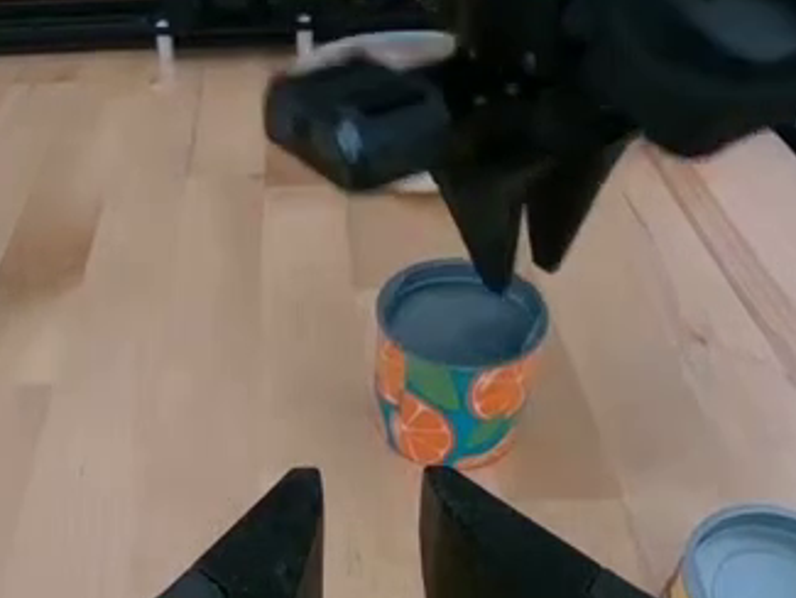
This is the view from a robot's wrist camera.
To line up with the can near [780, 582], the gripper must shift right.
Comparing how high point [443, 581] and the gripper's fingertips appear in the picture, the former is lower.
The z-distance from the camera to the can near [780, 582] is 25cm.
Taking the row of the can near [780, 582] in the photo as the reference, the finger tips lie above it.
